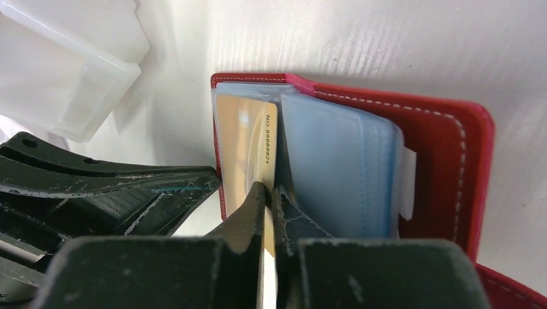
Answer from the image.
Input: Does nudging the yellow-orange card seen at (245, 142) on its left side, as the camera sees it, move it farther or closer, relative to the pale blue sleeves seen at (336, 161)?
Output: Closer
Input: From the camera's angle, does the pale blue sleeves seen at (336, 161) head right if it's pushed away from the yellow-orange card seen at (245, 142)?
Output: Yes
